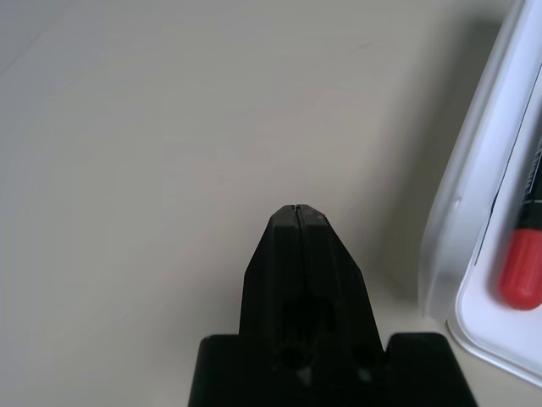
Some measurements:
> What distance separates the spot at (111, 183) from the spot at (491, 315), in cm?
23 centimetres.
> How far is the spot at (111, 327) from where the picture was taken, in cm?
18 centimetres.
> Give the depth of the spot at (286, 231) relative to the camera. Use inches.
4 inches.
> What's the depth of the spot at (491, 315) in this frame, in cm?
14 centimetres.
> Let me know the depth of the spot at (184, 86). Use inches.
10 inches.
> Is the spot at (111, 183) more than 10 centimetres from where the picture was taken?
Yes.
